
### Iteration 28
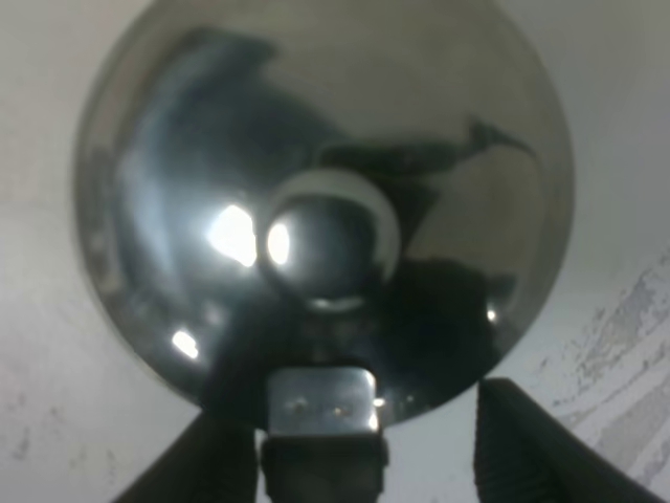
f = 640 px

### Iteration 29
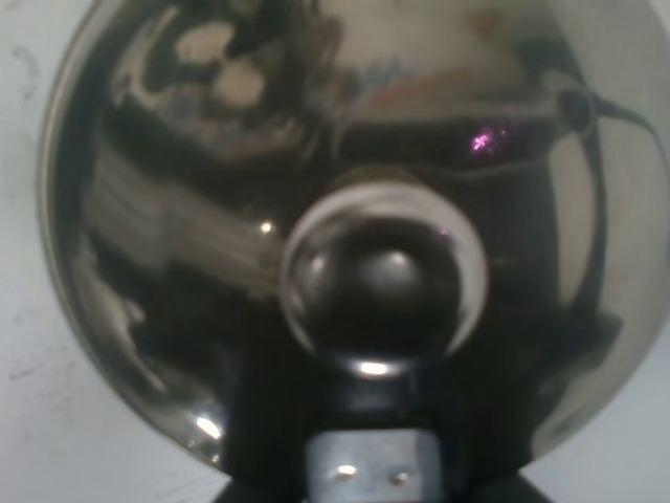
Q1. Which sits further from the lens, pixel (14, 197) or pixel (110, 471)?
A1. pixel (110, 471)

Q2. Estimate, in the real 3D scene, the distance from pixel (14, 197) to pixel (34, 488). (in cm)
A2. 16.9

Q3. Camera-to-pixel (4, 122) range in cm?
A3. 16.7

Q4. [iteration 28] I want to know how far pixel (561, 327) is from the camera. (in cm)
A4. 19.0


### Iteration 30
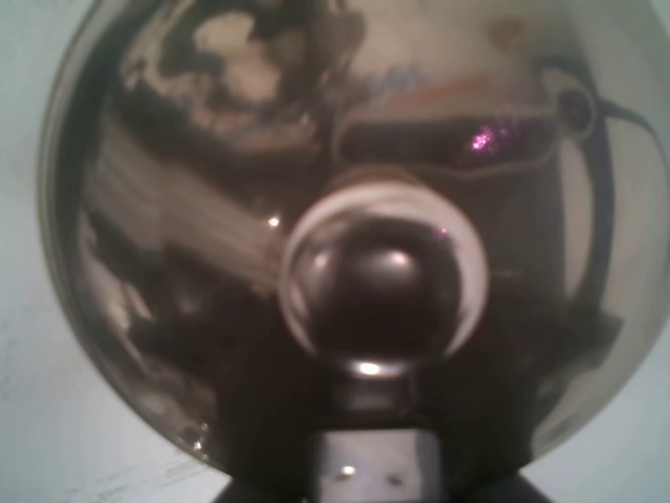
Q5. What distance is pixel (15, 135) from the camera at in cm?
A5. 17.8

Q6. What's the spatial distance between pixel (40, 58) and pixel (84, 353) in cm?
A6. 13.4

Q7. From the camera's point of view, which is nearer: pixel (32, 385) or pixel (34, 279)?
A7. pixel (34, 279)


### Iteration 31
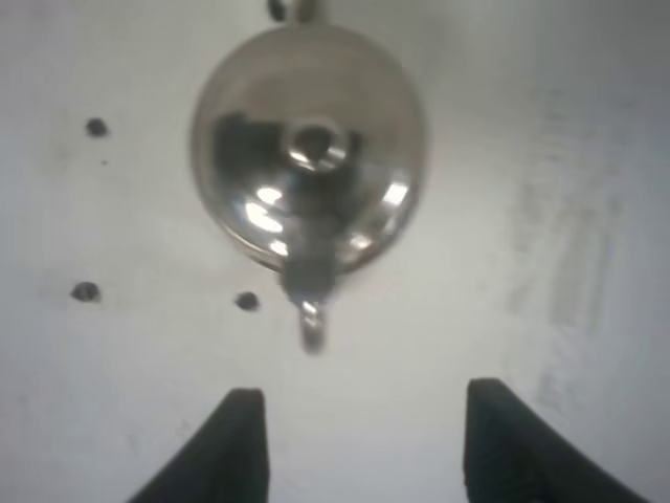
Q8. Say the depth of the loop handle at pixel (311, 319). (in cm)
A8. 29.4

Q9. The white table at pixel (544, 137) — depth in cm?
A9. 29.0

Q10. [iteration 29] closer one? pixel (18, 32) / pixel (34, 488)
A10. pixel (18, 32)

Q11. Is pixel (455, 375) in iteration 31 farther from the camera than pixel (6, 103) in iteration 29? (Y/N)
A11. Y

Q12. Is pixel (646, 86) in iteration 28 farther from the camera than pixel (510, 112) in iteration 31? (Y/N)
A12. N

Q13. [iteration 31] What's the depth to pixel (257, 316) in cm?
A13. 29.2

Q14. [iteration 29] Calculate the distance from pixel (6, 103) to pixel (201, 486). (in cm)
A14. 27.0

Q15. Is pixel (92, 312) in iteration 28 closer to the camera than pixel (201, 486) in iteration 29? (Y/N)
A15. Y

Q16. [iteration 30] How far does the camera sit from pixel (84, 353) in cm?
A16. 26.2

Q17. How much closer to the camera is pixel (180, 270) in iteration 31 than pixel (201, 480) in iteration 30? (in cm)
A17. 12.3

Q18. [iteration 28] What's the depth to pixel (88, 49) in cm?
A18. 17.0

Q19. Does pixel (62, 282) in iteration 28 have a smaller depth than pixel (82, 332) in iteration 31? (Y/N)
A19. Y

